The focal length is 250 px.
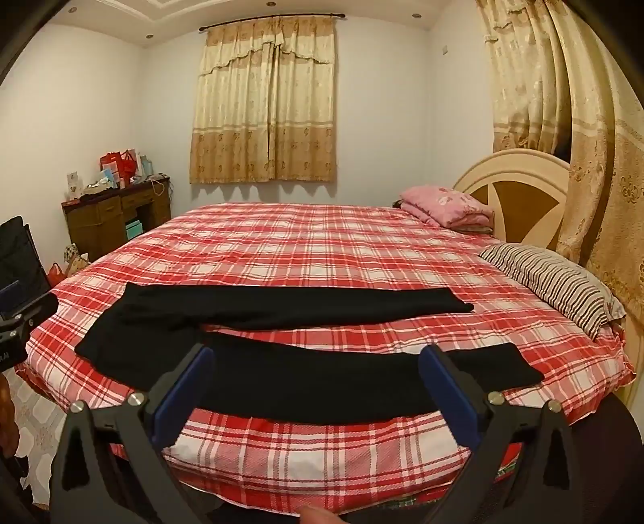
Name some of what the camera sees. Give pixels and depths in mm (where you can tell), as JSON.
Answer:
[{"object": "headboard", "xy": [514, 190], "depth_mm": 962}, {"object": "folded pink blanket", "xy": [446, 206], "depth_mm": 1183}, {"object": "striped pillow", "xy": [555, 282]}]

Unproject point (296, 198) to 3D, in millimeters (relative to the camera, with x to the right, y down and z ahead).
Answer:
(-183, -800, 2472)

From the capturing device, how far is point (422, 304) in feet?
1.692

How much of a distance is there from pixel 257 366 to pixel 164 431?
0.310 m

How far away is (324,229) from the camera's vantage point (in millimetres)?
1063

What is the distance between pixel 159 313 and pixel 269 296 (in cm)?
24.6

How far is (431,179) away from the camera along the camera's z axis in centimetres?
214.5

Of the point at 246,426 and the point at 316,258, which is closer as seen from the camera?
the point at 246,426

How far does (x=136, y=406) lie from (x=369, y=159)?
258.4 cm

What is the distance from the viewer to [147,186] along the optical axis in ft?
6.510

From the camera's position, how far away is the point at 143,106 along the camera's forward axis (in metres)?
1.956

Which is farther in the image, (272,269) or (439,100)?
(439,100)

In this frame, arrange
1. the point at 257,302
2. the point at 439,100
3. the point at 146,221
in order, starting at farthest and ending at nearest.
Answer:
the point at 146,221 → the point at 439,100 → the point at 257,302

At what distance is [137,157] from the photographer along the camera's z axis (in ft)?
6.564

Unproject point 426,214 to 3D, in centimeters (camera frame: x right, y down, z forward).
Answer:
(65.7, -35.4, 130.4)

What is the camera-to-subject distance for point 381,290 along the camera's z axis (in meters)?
0.579

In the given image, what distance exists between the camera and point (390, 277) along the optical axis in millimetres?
666

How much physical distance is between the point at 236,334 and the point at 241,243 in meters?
0.505
